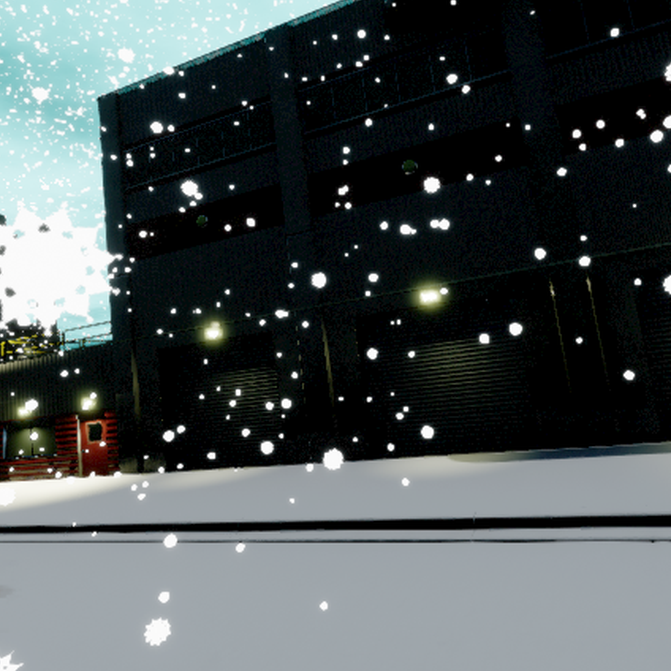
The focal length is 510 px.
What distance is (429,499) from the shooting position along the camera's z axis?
35.2ft

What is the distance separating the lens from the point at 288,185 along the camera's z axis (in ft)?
55.4

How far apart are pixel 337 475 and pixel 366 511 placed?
3.81 m

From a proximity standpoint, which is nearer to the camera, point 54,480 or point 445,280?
point 445,280

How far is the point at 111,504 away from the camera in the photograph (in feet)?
49.7

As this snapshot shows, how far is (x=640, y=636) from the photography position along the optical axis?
546 centimetres

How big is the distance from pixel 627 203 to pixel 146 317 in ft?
54.9

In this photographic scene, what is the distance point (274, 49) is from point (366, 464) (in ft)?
46.7

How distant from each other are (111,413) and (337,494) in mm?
11884

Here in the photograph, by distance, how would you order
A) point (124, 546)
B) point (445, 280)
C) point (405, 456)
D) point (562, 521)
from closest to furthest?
point (562, 521) < point (124, 546) < point (445, 280) < point (405, 456)

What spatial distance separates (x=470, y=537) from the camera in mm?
8846

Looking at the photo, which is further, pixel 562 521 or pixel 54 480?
pixel 54 480

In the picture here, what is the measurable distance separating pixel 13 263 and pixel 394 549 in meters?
9.17

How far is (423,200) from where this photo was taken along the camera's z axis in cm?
1509

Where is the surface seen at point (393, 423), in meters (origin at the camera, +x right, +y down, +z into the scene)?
(1.85, 2.63, 15.97)

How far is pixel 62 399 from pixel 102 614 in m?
15.2

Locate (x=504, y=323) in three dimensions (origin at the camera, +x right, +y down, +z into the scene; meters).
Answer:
(4.95, -0.40, 14.45)

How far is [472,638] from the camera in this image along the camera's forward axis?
600 centimetres

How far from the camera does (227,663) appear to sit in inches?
254

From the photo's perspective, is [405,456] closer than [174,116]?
Yes

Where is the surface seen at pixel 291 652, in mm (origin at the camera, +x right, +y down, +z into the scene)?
(-474, 3670, 6427)

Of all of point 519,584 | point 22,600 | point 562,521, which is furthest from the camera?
point 22,600

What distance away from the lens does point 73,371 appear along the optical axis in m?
21.4
